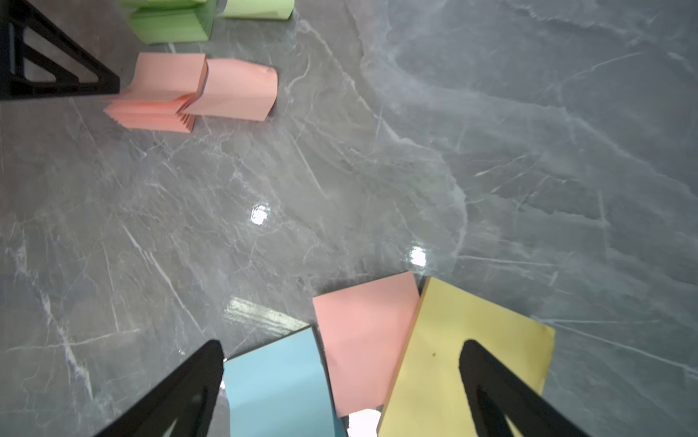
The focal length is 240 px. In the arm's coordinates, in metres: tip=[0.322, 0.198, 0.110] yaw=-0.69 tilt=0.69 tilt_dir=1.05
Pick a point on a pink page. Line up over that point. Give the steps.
Pink page: at (364, 314)
Where the gripper would land: (359, 314)
Error right in the image ≈ 0.004 m
Error up in the image ≈ 0.000 m
Image right, in the arm's axes = (cos(yaw), sin(yaw)) = (cos(-0.69), sin(-0.69)) = (0.771, -0.637)
Image up, in the arm's axes = (-sin(yaw), cos(yaw)) = (0.637, 0.771)
Move = error right * image right + error up * image up = 0.004 * (0.771, -0.637) + 0.000 * (0.637, 0.771) = (0.003, -0.003) m
Goal = tip + move = (0.322, 0.198) + (0.003, -0.003) = (0.325, 0.195) m
Distance to move = sqrt(0.003^2 + (-0.003)^2) = 0.004 m
Already lined up (within 0.02 m)? 0.004 < 0.02, so yes
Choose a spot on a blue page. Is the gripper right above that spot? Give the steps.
Blue page: at (277, 392)
Where the gripper would land: (359, 314)
Error right in the image ≈ -0.060 m
Error up in the image ≈ -0.052 m
Image right, in the arm's axes = (cos(yaw), sin(yaw)) = (cos(-0.69), sin(-0.69)) = (0.771, -0.637)
Image up, in the arm's axes = (-sin(yaw), cos(yaw)) = (0.637, 0.771)
Move = error right * image right + error up * image up = -0.060 * (0.771, -0.637) + (-0.052) * (0.637, 0.771) = (-0.079, -0.002) m
Goal = tip + move = (0.322, 0.198) + (-0.079, -0.002) = (0.243, 0.196) m
Distance to move = sqrt((-0.079)^2 + (-0.002)^2) = 0.079 m
Lined up (within 0.02 m)? 0.079 >= 0.02, so no
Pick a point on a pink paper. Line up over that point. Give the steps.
Pink paper: at (238, 94)
Where the gripper would land: (359, 314)
Error right in the image ≈ -0.115 m
Error up in the image ≈ 0.184 m
Image right, in the arm's axes = (cos(yaw), sin(yaw)) = (cos(-0.69), sin(-0.69)) = (0.771, -0.637)
Image up, in the arm's axes = (-sin(yaw), cos(yaw)) = (0.637, 0.771)
Move = error right * image right + error up * image up = -0.115 * (0.771, -0.637) + 0.184 * (0.637, 0.771) = (0.029, 0.215) m
Goal = tip + move = (0.322, 0.198) + (0.029, 0.215) = (0.351, 0.413) m
Distance to move = sqrt(0.029^2 + 0.215^2) = 0.217 m
Already lined up (within 0.02 m)? 0.217 >= 0.02, so no
